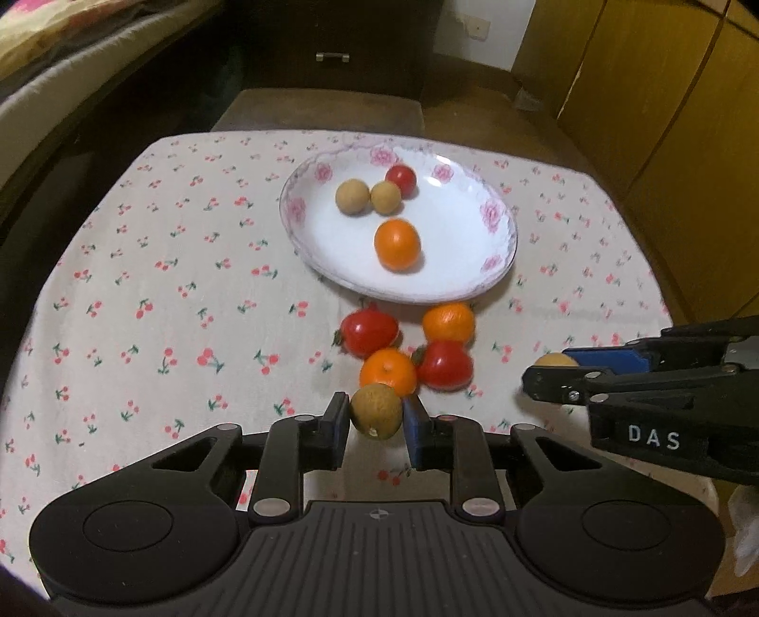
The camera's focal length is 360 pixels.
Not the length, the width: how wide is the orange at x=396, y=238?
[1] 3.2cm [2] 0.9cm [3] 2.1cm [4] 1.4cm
1
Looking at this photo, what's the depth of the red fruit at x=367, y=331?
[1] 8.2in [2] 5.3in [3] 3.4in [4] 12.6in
1
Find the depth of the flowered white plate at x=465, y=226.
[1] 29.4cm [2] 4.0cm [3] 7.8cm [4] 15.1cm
1
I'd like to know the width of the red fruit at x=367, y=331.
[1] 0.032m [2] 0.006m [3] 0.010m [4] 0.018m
1
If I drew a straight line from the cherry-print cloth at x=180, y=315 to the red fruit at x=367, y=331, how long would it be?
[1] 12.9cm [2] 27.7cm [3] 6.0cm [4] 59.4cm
1
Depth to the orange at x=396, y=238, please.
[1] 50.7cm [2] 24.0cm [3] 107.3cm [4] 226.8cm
2
